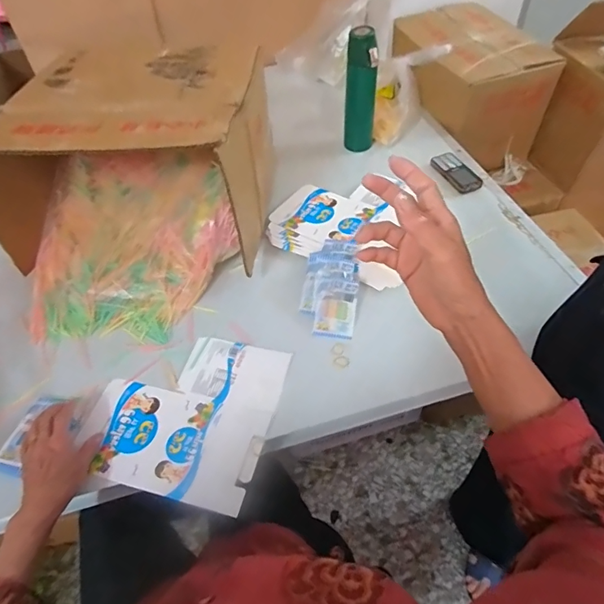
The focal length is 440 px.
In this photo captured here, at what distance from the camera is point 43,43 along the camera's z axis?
3.637 feet

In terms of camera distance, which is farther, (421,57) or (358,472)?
(358,472)

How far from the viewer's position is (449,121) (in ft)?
3.436

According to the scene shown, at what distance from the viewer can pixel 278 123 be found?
1.156m

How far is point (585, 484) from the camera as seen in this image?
0.334m

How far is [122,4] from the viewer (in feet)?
3.644

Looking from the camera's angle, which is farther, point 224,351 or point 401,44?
point 401,44

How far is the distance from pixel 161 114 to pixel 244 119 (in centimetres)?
12.3

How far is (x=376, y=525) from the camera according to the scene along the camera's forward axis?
111.3 centimetres

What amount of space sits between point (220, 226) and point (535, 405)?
0.551 meters

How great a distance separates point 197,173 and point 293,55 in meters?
0.684

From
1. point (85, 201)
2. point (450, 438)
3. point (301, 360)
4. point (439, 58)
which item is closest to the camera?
point (301, 360)

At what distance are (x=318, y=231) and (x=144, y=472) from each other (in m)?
0.503

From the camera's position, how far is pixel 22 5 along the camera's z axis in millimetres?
1069

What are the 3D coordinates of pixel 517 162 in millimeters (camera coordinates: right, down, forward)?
(561, -364, 1144)

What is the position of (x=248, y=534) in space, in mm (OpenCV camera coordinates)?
(-73, 315, 597)

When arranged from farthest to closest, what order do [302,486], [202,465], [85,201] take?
[302,486], [85,201], [202,465]

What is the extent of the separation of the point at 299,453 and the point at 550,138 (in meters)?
1.055

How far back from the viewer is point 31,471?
1.756 ft

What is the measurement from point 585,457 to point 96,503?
59.1 centimetres

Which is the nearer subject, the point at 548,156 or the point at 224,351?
the point at 224,351

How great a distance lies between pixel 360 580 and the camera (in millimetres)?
315

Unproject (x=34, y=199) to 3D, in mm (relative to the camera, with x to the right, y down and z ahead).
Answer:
(-444, -170, 729)
